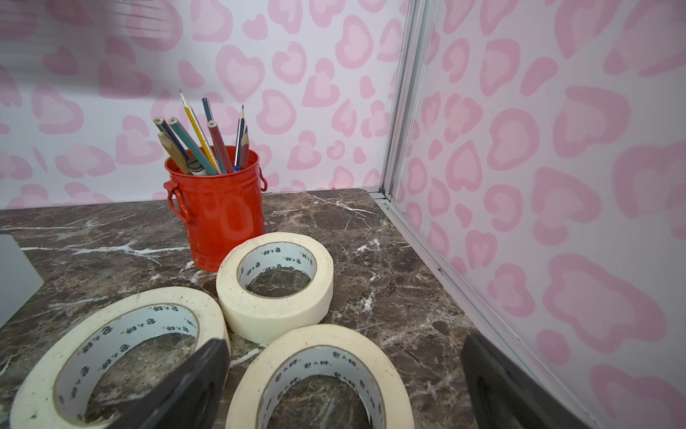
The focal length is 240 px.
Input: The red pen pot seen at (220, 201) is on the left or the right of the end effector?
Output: Left.
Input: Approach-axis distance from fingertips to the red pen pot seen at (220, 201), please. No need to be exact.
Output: Around 0.16 m.
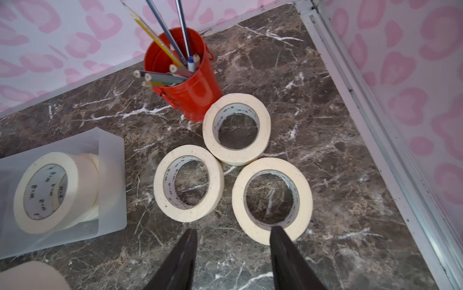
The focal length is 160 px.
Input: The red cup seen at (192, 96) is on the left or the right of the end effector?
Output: Left.
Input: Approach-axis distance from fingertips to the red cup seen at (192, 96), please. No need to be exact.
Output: Around 0.19 m.
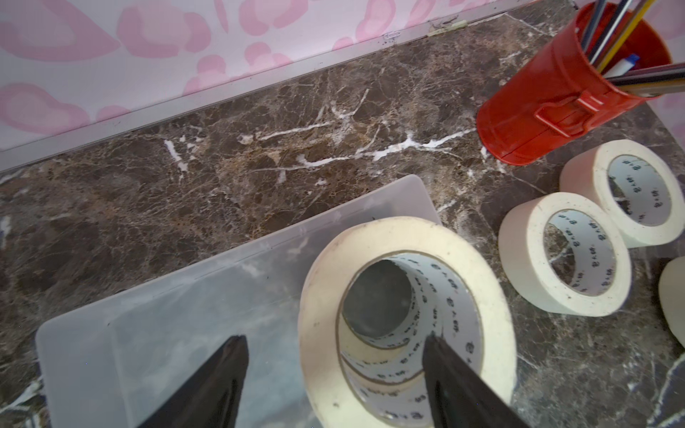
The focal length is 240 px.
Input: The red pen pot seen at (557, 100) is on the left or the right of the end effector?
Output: Right.
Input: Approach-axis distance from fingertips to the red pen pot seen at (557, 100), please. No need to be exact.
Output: Around 0.17 m.
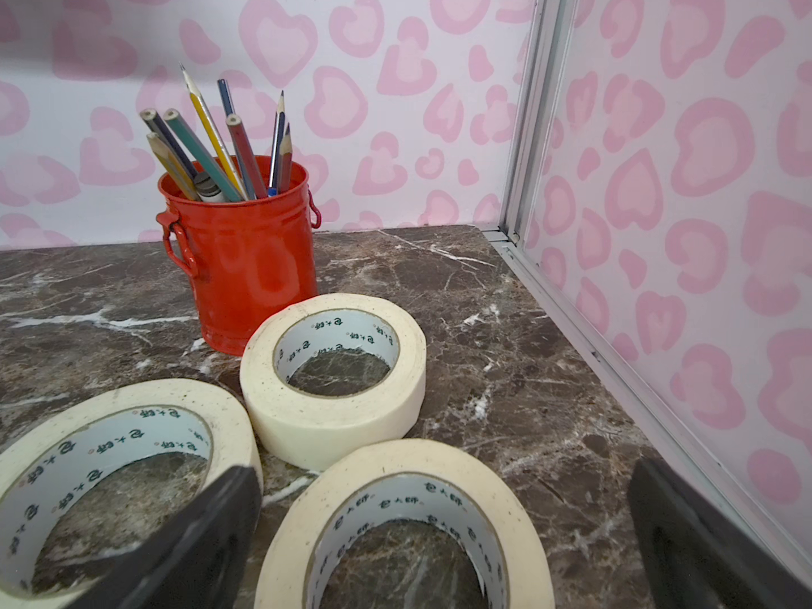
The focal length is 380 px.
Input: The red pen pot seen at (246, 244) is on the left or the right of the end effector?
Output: Left.
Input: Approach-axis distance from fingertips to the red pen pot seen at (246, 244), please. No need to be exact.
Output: Around 0.16 m.
